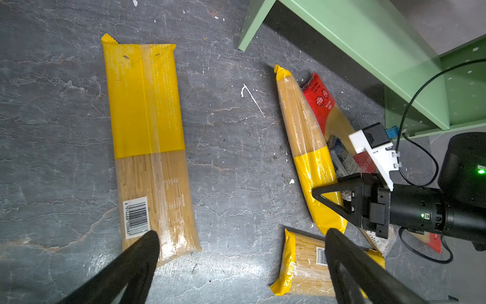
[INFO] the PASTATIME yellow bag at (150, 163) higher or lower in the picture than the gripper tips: higher
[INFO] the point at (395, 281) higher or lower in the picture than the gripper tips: lower
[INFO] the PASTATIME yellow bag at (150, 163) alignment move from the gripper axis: 110 mm left / 24 mm down
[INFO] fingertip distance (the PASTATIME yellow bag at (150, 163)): 161 mm
